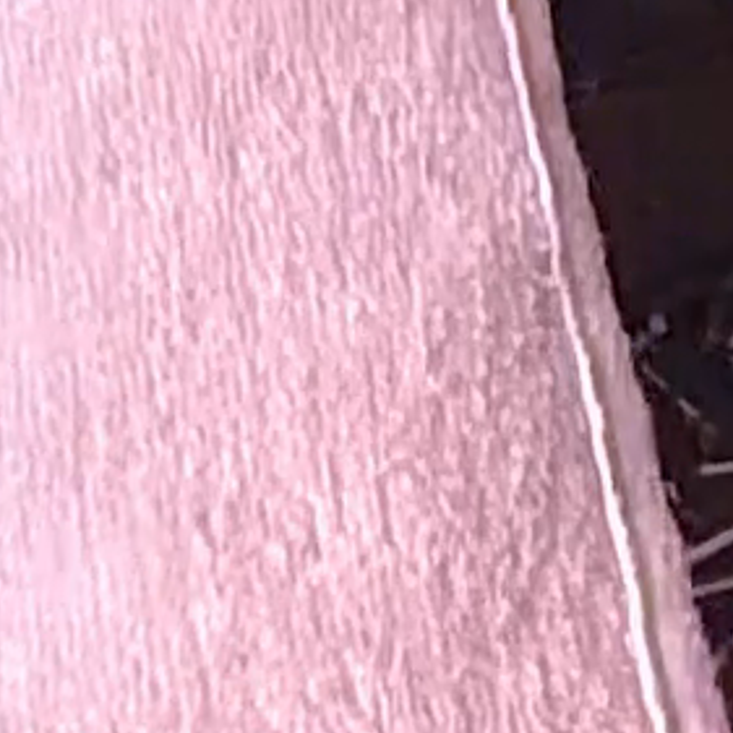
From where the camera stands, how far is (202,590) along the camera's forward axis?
0.116 meters

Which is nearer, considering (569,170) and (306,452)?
(306,452)

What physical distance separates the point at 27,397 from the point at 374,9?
4.6 cm

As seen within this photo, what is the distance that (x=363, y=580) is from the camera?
0.118m

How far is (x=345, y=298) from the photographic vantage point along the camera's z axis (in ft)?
0.410

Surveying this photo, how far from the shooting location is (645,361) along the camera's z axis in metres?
0.581

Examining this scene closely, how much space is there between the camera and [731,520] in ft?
1.840

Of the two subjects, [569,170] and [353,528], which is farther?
[569,170]

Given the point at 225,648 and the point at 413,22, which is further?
the point at 413,22

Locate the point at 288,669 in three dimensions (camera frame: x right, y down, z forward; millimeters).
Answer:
(-6, 22, 115)

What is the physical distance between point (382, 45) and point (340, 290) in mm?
25

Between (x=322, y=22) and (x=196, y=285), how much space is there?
0.028 metres

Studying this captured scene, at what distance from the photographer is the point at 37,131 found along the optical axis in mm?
127

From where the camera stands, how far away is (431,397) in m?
0.124

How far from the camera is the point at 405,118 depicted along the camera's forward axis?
0.439ft

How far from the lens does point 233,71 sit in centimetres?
13.0

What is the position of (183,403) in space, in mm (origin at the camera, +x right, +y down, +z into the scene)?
(-14, 3, 120)

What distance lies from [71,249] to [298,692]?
3.9 centimetres

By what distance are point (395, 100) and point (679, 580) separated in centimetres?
4.7

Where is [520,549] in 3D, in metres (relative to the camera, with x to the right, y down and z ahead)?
(0.012, 0.014, 0.123)

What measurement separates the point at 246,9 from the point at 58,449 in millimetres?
41
